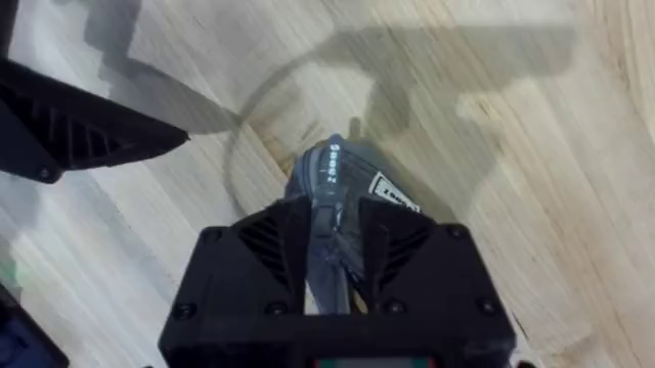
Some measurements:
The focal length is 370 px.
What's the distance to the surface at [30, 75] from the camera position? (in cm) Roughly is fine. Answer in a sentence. The estimated depth of the surface at [30, 75] from the camera is 17 cm.
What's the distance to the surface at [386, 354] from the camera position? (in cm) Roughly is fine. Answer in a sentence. The estimated depth of the surface at [386, 354] from the camera is 9 cm.
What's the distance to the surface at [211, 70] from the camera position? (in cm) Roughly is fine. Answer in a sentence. The estimated depth of the surface at [211, 70] from the camera is 27 cm.
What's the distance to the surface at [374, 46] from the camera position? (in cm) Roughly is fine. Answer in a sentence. The estimated depth of the surface at [374, 46] from the camera is 25 cm.
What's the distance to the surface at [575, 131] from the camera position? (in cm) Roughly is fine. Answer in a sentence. The estimated depth of the surface at [575, 131] from the camera is 25 cm.
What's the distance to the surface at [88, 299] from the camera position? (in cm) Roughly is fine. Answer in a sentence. The estimated depth of the surface at [88, 299] from the camera is 34 cm.
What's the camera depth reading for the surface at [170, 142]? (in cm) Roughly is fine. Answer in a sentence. The range from the camera to the surface at [170, 142] is 20 cm.
